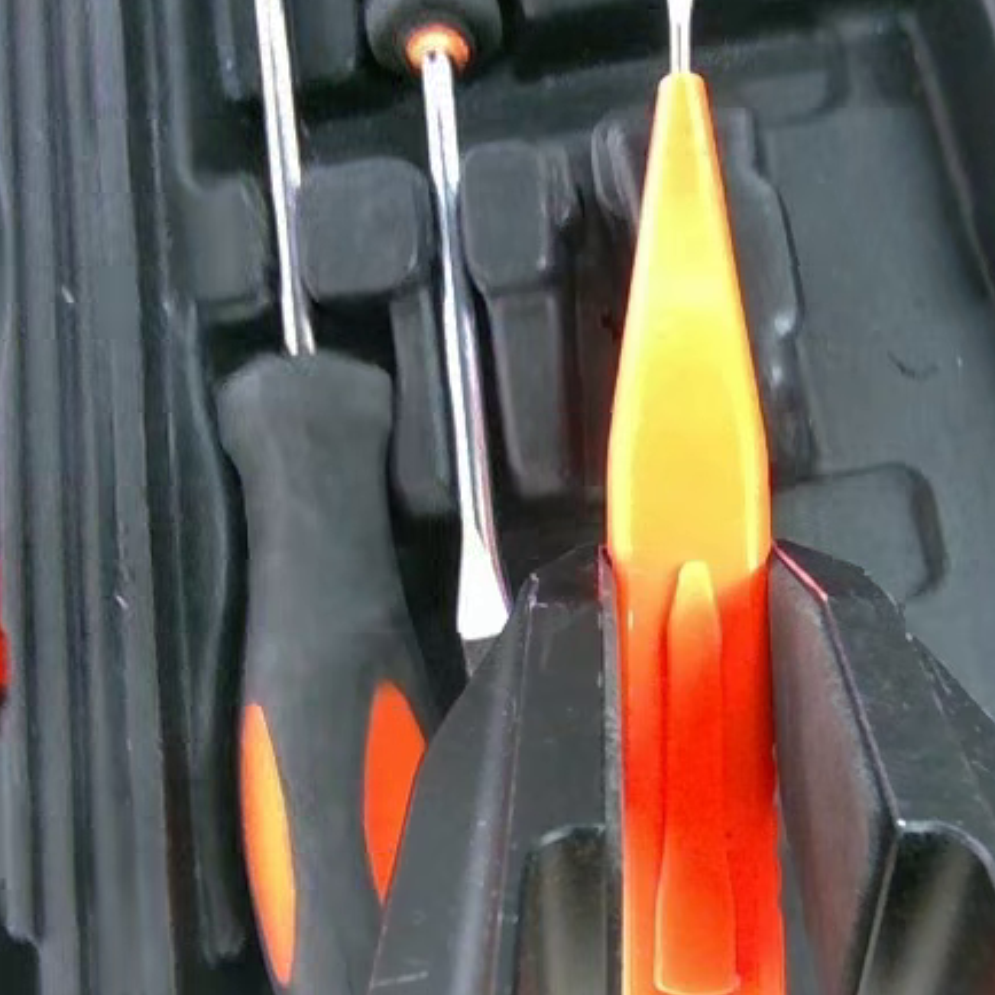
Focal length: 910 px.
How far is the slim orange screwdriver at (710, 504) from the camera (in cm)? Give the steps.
True span ≈ 1.6 cm
Edge pixels: (609, 508), (770, 503)
Span in the image = √((770 - 609)² + (508 - 503)²) = 161 px
Depth = focal length · true span / span in the image = 910 · 1.6 / 161 = 9.0 cm
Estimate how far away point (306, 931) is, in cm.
10.8
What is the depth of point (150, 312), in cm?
12.3
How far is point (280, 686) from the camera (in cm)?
11.4
